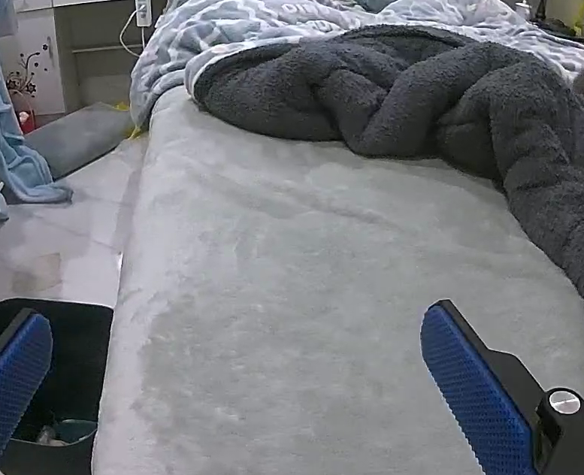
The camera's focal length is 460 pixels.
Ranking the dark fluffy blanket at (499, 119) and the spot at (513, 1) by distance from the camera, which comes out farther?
The spot at (513, 1).
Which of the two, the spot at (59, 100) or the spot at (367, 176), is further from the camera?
The spot at (59, 100).
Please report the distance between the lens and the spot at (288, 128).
About 58.6 centimetres.
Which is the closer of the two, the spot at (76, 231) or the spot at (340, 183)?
The spot at (340, 183).
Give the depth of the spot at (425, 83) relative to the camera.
About 53.4 centimetres.
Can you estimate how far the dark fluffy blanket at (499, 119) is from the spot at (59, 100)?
About 166.8 centimetres.
